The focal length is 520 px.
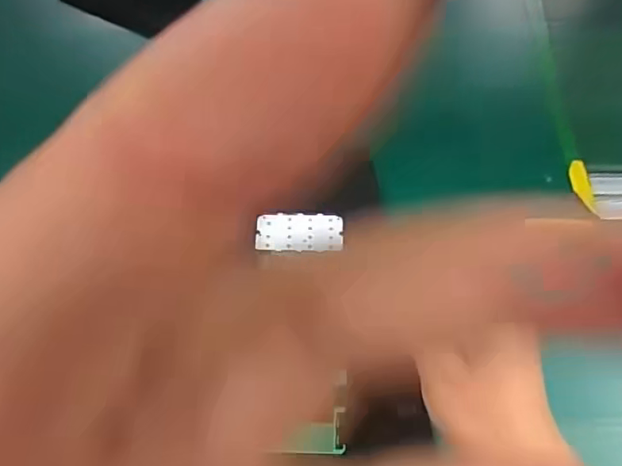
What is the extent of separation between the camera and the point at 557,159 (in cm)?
44.1

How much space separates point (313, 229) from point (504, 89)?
0.23 m

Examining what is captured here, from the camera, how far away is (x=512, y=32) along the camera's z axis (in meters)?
0.49

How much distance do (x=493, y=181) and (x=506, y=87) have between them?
0.338ft

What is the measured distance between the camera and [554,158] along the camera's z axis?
0.44 metres

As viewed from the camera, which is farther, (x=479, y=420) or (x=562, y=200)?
(x=562, y=200)

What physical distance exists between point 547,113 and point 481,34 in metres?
0.10

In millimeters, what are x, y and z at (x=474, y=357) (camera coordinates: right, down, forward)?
(80, 61, 257)

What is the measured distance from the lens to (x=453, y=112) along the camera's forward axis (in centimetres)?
45.8

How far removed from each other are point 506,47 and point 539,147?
108mm

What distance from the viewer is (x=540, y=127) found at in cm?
45.6

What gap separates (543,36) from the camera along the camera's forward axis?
0.50m

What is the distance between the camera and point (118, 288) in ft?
0.61

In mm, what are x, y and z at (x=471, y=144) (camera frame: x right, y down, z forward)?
(137, -75, 445)

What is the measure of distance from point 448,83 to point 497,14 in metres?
0.10

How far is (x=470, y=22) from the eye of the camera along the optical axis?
19.42 inches

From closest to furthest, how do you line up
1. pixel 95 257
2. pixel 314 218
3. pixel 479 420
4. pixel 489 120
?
pixel 95 257 → pixel 479 420 → pixel 314 218 → pixel 489 120

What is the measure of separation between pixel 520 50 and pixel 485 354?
34.5 cm

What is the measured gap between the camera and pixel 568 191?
1.396 feet

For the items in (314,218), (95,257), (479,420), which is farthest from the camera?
(314,218)

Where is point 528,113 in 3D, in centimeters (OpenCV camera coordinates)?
(19.2, -10.6, 46.2)

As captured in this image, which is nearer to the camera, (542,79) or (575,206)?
(575,206)

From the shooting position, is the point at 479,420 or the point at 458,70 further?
the point at 458,70
